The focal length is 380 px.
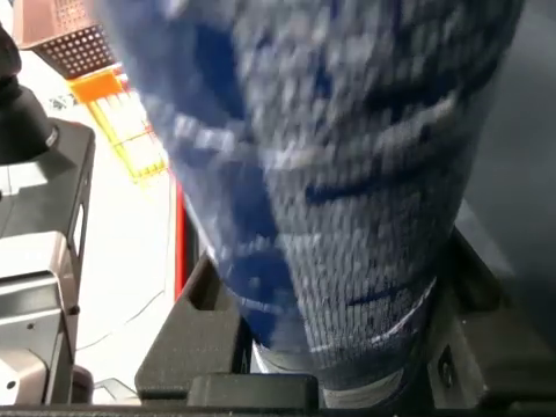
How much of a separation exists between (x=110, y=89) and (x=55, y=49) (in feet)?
0.342

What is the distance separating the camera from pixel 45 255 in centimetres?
37.7

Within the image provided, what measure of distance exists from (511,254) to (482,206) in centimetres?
2.9

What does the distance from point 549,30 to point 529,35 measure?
0.012 m

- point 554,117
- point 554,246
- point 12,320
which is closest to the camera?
point 554,246

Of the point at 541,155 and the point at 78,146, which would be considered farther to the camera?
the point at 78,146

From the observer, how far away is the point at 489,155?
20.7 centimetres

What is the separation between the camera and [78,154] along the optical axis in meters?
0.503

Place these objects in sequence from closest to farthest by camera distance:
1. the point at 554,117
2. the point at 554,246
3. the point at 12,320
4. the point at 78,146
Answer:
the point at 554,246 → the point at 554,117 → the point at 12,320 → the point at 78,146

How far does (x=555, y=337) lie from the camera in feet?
0.480

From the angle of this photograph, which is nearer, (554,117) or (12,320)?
(554,117)

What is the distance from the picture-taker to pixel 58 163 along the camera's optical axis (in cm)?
48.3

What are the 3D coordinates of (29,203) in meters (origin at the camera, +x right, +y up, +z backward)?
(-0.275, 0.006, -0.439)

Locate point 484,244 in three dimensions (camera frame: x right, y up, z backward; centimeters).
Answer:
(10.0, -1.8, -17.5)

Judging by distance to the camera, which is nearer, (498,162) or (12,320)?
(498,162)

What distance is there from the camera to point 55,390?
31.4 centimetres

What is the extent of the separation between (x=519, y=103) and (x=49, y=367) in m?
0.404

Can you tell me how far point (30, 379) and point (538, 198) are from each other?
37.2cm

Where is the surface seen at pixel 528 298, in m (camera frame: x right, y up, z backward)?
(0.110, -0.039, -0.157)

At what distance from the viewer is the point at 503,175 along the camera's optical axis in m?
0.197

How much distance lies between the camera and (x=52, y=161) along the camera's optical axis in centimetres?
48.4

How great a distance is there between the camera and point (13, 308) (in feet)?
1.179

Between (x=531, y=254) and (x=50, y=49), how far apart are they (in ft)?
2.395
